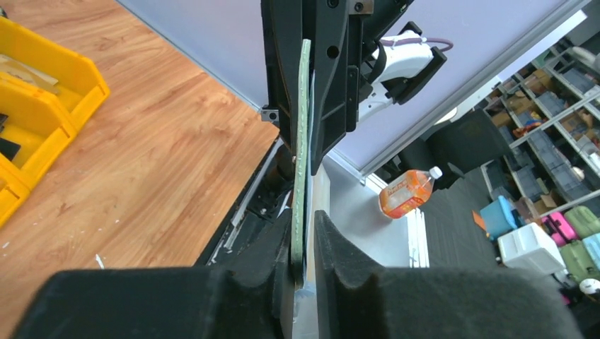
The answer for where the orange bottle is vertically in the image relative to the bin at 82,87 is down.
From the camera's view, relative to the orange bottle, the bin at 82,87 is on the left.
versus the bin at 82,87, the orange bottle in camera depth: farther
